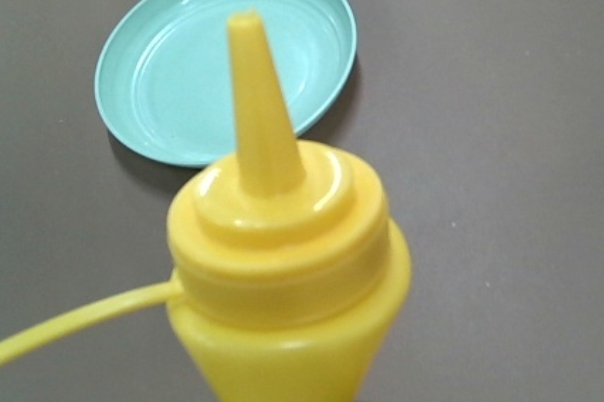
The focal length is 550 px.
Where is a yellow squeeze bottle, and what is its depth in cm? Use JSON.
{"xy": [288, 245], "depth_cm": 8.8}
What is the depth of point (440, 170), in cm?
36.4
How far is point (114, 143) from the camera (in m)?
0.407
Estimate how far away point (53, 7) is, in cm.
49.1
